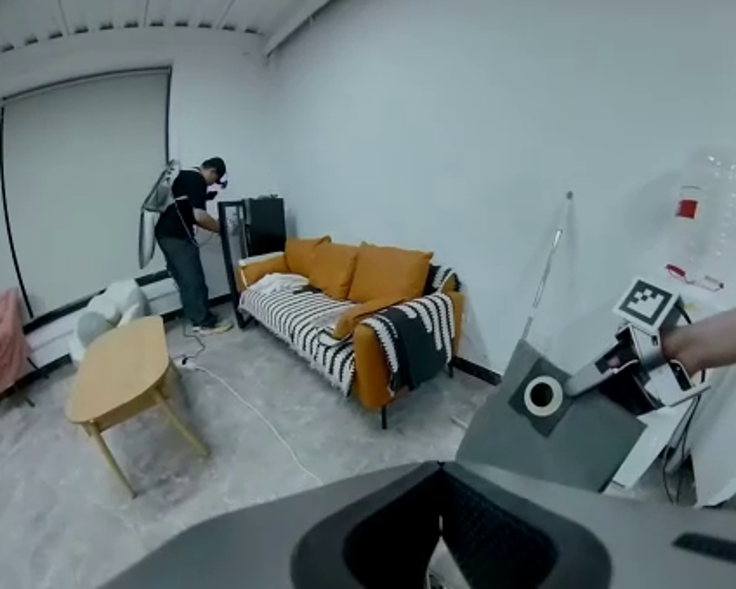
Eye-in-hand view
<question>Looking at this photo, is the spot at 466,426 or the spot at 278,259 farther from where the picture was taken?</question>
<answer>the spot at 278,259</answer>
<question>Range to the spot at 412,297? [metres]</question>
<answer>1.3 metres</answer>
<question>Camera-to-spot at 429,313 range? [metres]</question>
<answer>1.1 metres</answer>
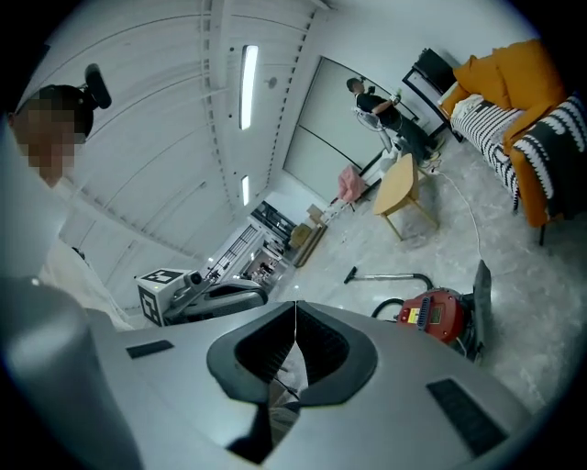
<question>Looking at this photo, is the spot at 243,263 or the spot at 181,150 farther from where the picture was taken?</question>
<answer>the spot at 243,263</answer>
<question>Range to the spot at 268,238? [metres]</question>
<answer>6.6 metres</answer>
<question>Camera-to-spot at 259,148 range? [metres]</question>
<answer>3.1 metres</answer>
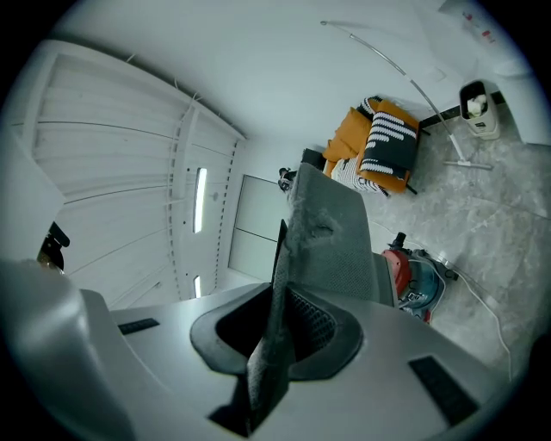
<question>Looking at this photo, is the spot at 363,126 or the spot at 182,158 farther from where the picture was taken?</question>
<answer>the spot at 182,158</answer>
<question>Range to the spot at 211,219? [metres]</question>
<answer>3.4 metres</answer>
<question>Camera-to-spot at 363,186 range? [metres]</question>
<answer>1.2 metres</answer>
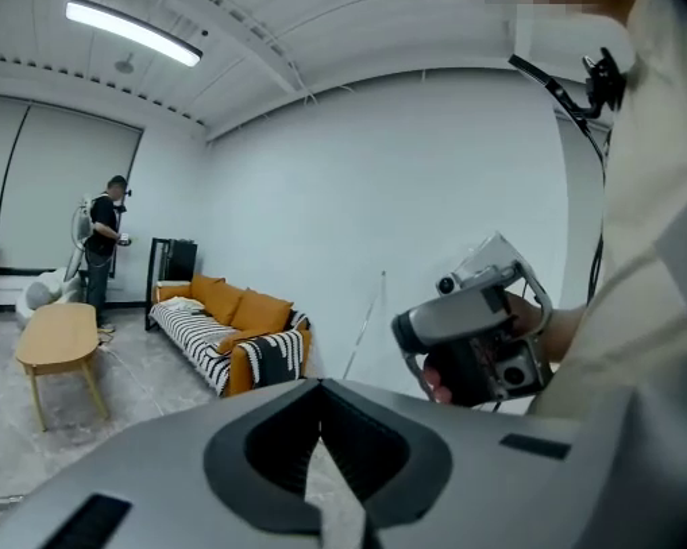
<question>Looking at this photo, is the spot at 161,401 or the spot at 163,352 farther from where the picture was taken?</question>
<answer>the spot at 163,352</answer>
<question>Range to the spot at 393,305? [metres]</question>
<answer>1.3 metres</answer>
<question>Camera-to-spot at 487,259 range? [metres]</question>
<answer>0.2 metres</answer>
